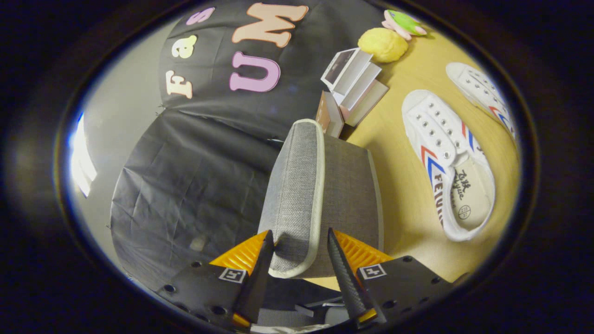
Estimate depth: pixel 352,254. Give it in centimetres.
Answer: about 9.2cm
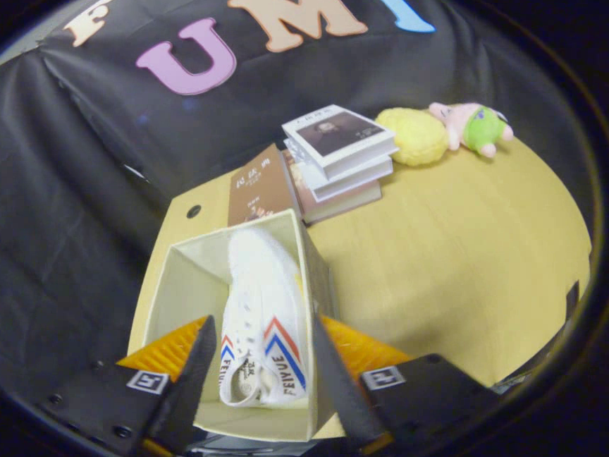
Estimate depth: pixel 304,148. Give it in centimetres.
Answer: about 44.7cm
